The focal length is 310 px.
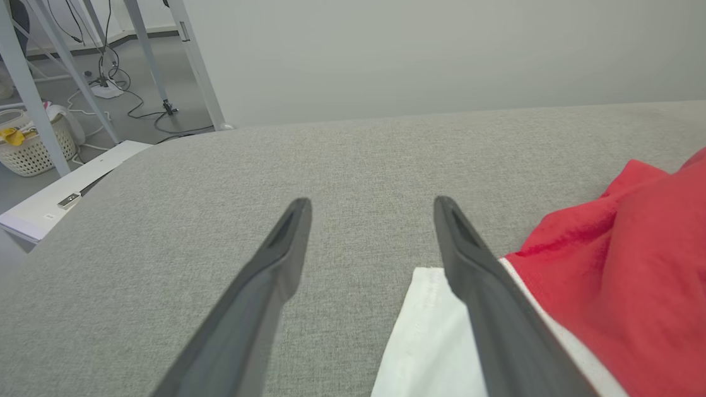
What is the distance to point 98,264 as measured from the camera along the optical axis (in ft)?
0.772

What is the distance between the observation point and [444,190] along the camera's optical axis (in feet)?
0.850

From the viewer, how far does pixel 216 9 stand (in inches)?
19.81

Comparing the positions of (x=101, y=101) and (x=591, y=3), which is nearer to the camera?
(x=591, y=3)

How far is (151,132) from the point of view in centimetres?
114.3

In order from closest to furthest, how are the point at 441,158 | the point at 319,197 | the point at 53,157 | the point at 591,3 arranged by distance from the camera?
the point at 319,197, the point at 441,158, the point at 591,3, the point at 53,157

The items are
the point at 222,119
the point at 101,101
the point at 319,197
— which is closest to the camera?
the point at 319,197

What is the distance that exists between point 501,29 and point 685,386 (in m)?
0.531

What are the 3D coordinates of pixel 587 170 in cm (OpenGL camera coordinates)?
(21.1, 2.5, -26.7)

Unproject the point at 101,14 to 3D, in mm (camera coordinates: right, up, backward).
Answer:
(-1520, 1111, -1779)

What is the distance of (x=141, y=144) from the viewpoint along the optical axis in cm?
76.1

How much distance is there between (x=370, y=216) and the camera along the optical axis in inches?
9.61

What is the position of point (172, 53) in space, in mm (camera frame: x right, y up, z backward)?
(-1157, 929, -1941)

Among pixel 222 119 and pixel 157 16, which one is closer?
pixel 222 119

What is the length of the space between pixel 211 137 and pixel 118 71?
192.1 centimetres

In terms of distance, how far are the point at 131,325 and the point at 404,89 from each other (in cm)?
53.6

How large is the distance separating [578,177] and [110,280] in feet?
1.252

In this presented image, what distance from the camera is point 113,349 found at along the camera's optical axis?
0.183 meters

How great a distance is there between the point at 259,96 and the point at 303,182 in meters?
0.396

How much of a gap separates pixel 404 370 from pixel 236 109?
0.600 metres

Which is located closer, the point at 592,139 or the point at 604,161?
the point at 604,161

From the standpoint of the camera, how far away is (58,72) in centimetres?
178.9

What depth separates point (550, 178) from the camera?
0.262 meters
